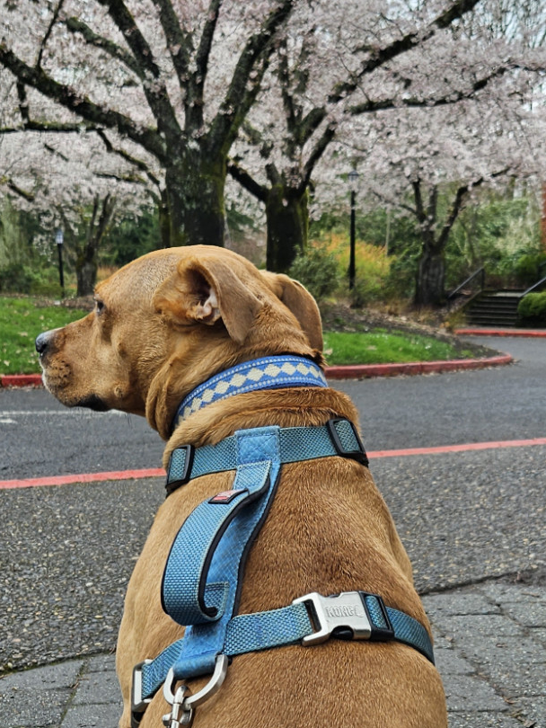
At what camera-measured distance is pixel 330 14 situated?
61.5 ft

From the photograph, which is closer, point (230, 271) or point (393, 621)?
point (393, 621)

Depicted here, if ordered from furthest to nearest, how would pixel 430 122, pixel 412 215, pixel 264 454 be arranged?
pixel 412 215 > pixel 430 122 > pixel 264 454

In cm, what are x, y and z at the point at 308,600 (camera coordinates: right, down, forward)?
(6, 38, 156)

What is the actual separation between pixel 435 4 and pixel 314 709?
20533 mm

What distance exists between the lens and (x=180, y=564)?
1.56m

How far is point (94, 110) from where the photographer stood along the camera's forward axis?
1671 centimetres

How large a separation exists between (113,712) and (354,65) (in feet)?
58.9

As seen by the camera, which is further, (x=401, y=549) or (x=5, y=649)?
(x=5, y=649)

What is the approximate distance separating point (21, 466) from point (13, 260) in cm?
3373

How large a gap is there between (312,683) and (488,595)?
11.3ft

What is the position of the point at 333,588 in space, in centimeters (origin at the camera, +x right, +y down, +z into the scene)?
(10, 38, 166)

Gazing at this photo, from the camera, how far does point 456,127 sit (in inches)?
1074

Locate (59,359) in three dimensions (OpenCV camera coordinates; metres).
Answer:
(-0.58, 0.00, 2.77)

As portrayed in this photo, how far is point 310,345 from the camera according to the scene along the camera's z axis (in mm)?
2546

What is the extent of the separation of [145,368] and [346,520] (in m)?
0.91

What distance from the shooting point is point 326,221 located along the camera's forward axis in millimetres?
45620

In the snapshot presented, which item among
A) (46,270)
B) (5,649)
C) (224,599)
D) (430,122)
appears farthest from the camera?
(46,270)

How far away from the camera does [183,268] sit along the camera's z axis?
236cm

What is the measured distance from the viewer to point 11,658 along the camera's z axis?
388 centimetres

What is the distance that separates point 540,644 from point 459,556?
1.28 metres

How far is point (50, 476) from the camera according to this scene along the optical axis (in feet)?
24.0
